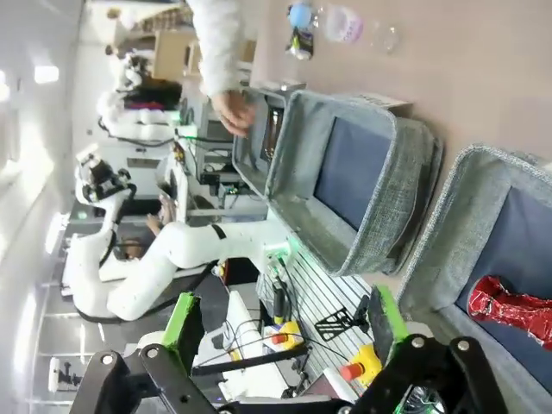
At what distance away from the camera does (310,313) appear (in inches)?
35.71

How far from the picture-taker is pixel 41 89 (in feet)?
9.203

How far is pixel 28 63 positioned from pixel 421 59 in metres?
3.744

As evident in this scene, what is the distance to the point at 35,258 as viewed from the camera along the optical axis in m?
2.802

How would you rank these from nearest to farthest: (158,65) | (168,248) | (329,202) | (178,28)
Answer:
(329,202), (168,248), (158,65), (178,28)

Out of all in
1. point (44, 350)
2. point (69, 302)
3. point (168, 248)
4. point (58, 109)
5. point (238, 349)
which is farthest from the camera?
point (58, 109)

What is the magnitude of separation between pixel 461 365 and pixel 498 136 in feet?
1.014

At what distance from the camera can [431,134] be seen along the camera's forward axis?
1.172 feet

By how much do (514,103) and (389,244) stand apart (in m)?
0.233

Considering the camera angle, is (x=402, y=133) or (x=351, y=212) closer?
(x=402, y=133)

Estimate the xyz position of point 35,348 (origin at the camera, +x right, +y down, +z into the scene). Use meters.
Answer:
(-2.474, 1.398, 2.320)

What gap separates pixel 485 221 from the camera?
30.0 cm

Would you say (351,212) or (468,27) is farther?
(351,212)

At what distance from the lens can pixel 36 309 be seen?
2.616m

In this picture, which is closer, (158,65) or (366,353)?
(366,353)

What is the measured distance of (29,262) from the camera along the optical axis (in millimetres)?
2623

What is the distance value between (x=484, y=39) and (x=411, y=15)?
0.137 m

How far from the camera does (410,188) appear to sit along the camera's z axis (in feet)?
1.156

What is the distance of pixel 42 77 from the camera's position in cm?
278.1

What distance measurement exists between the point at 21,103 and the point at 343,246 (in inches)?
139.17

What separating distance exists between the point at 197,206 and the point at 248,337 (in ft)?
4.939

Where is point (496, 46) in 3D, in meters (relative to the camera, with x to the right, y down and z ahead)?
(0.259, -0.197, 0.266)

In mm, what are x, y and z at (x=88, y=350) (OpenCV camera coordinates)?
(-1918, 1405, 2582)
